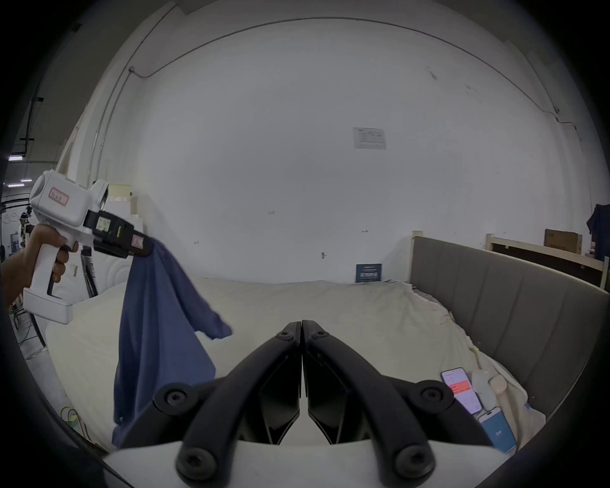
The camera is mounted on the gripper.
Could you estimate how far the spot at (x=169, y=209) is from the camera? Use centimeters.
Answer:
125.6 cm
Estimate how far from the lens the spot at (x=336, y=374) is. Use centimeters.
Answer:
6.0 cm
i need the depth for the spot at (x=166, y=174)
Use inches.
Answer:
48.0 in
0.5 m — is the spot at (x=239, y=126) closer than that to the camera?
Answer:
no
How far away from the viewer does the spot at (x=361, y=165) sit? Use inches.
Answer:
41.9 in
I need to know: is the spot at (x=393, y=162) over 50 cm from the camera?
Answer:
yes
